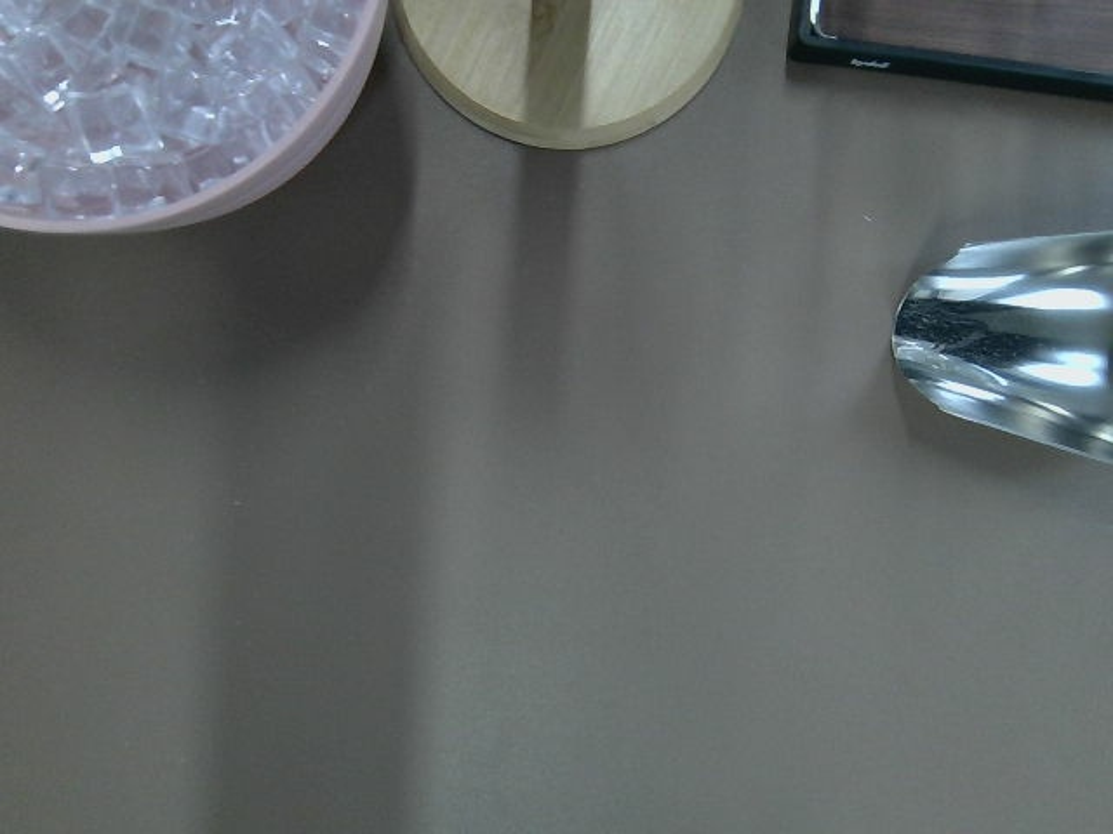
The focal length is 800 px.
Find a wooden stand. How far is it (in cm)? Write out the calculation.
Position in the image: (550, 73)
Edge pixels: (425, 74), (712, 74)
Apparent size = 712 − 425 = 287 px
Actual size ≈ 12.2 cm
Distance from the camera = focal length × actual size / apparent size = 800 × 12.2 / 287 = 34.0 cm
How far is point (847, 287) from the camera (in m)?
0.354
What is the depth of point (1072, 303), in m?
0.328
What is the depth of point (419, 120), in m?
0.347
